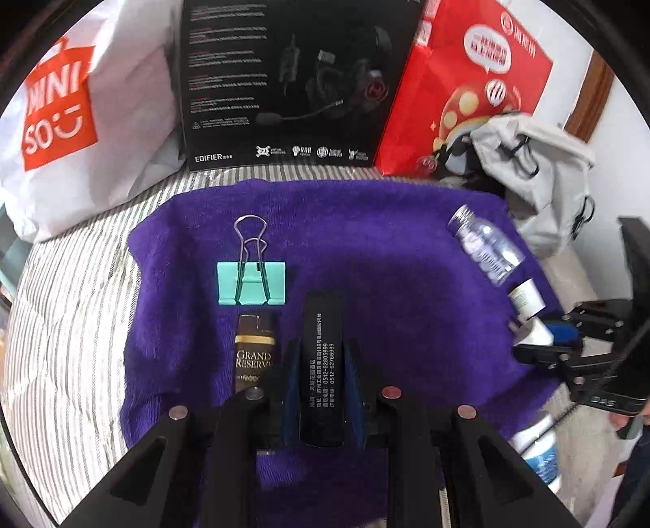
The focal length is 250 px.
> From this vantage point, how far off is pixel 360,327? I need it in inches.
roughly 6.1in
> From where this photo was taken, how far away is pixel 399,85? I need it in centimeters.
roughly 18.7cm
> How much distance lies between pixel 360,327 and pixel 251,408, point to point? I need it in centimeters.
roughly 10.0cm
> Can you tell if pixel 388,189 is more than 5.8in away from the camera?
yep
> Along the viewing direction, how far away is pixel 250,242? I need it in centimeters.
roughly 17.3cm
